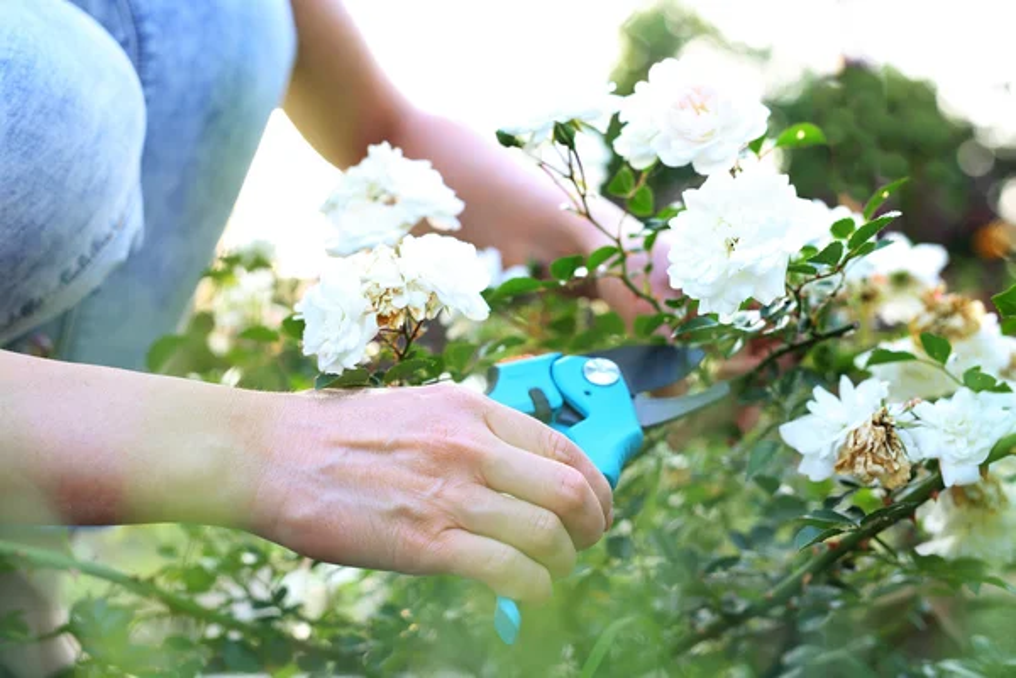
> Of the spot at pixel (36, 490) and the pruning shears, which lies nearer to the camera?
the spot at pixel (36, 490)
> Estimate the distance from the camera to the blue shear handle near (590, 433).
0.809 meters
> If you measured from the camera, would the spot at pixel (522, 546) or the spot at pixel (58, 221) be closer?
the spot at pixel (522, 546)
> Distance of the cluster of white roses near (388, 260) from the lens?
0.780 meters
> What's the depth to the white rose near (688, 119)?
0.804 meters
